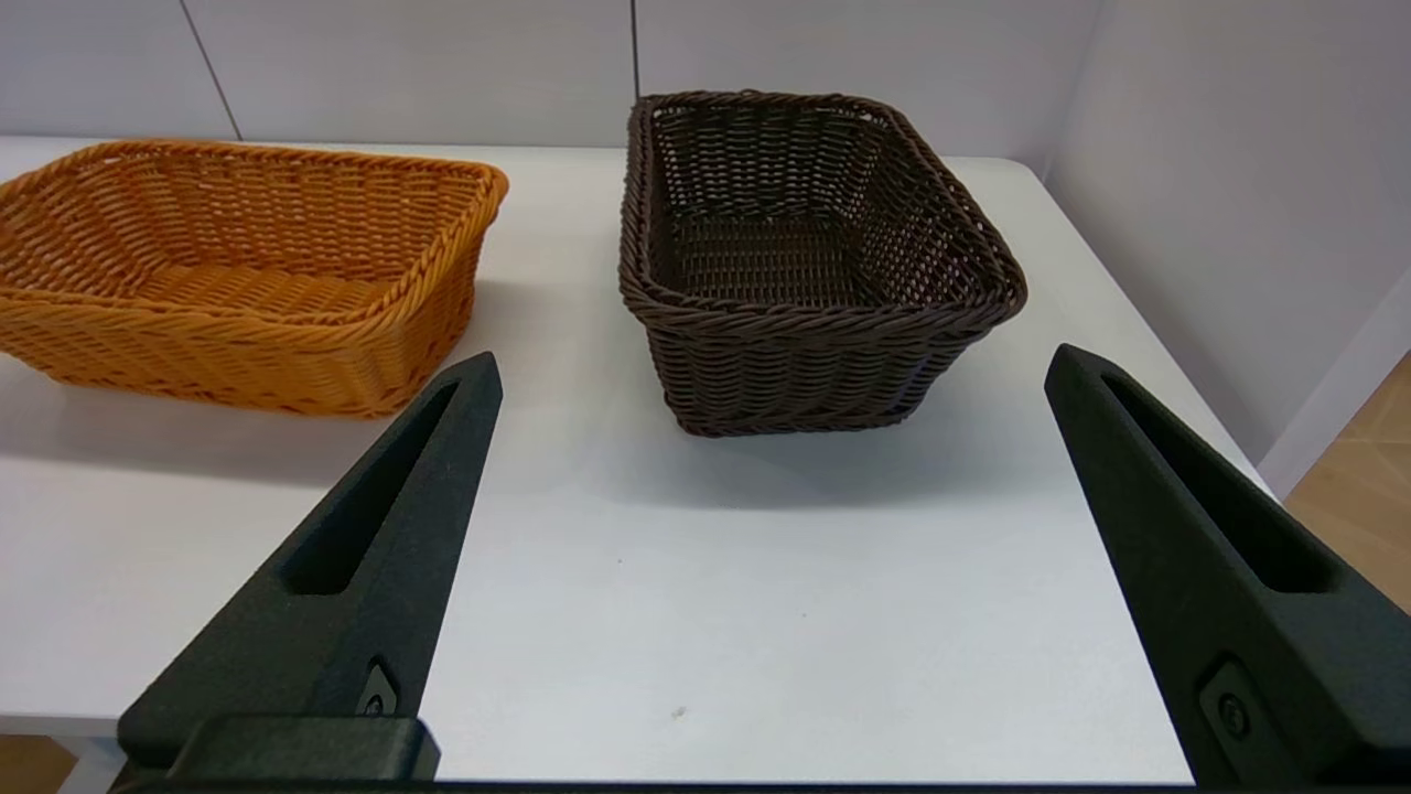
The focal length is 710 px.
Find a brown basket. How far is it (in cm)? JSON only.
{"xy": [809, 264], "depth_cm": 52.9}
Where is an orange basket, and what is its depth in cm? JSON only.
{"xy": [243, 277], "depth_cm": 50.4}
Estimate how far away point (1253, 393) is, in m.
0.428
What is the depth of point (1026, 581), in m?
0.320
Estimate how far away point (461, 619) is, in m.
0.303
